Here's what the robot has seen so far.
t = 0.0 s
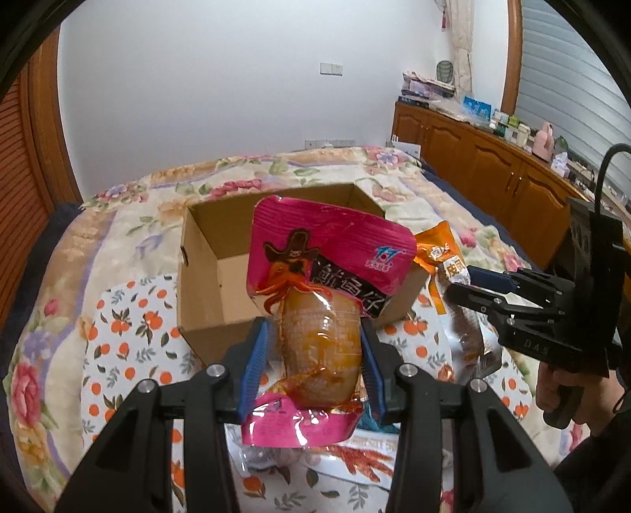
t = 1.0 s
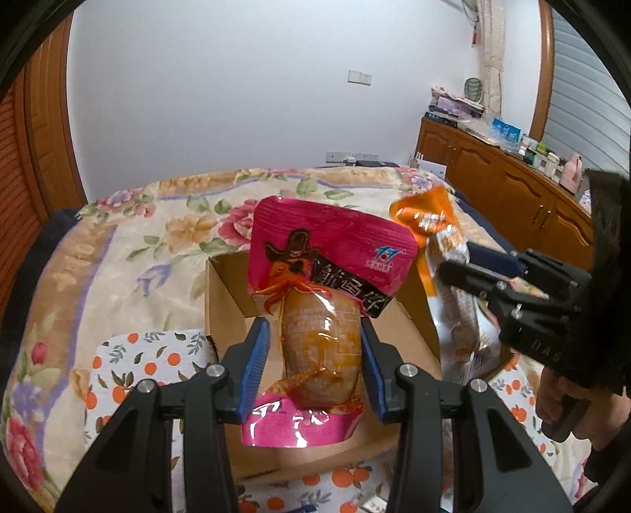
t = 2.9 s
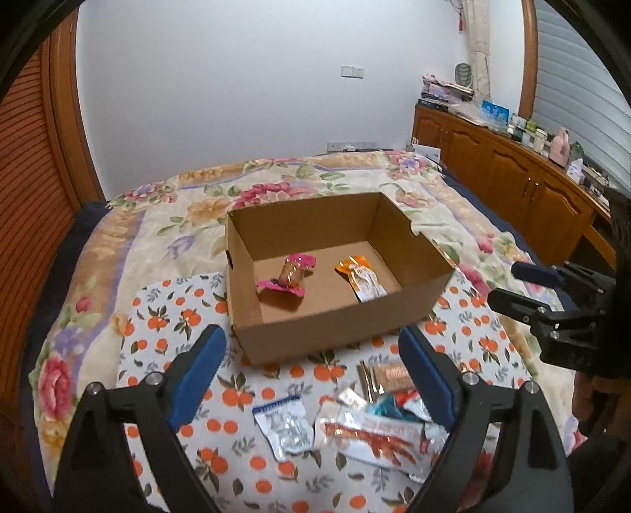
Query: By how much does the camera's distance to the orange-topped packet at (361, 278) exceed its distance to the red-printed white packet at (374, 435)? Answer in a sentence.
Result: Depth-wise, the orange-topped packet at (361, 278) exceeds the red-printed white packet at (374, 435) by 8 inches.
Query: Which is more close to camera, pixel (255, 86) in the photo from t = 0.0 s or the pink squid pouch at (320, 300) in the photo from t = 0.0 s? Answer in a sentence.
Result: In the comparison between pixel (255, 86) in the photo from t = 0.0 s and the pink squid pouch at (320, 300) in the photo from t = 0.0 s, the closer to the camera is the pink squid pouch at (320, 300) in the photo from t = 0.0 s.
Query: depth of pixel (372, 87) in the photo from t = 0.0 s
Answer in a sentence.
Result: Pixel (372, 87) in the photo from t = 0.0 s is at a depth of 58 inches.
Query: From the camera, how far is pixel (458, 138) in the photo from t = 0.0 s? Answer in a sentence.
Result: Looking through the camera, pixel (458, 138) in the photo from t = 0.0 s is about 47 inches away.
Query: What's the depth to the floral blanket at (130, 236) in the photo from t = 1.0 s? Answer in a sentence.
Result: The camera sees the floral blanket at (130, 236) in the photo from t = 1.0 s at a depth of 19 inches.
